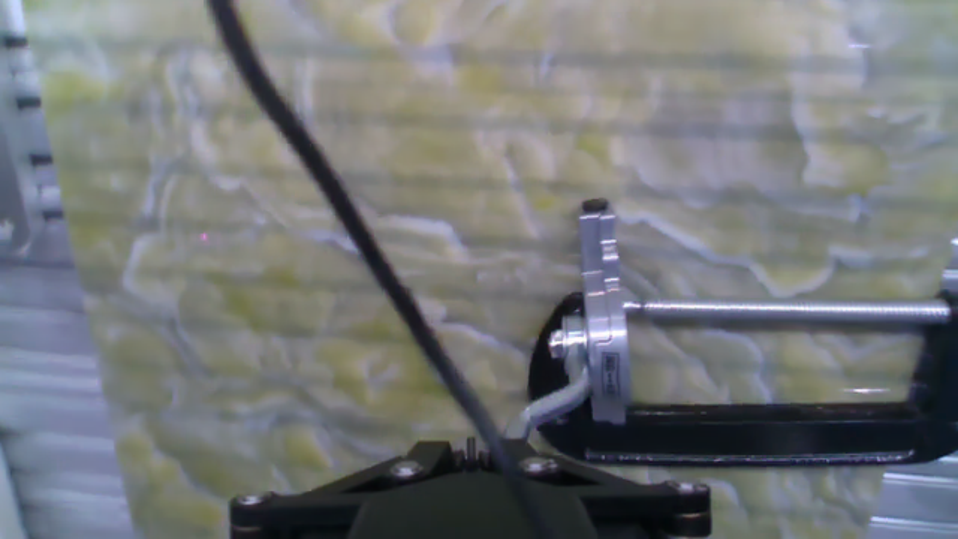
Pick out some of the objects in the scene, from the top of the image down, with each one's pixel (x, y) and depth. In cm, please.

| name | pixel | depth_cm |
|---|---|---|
| silver metal bracket | [606, 345] | 39.0 |
| black metal C-clamp | [583, 406] | 47.5 |

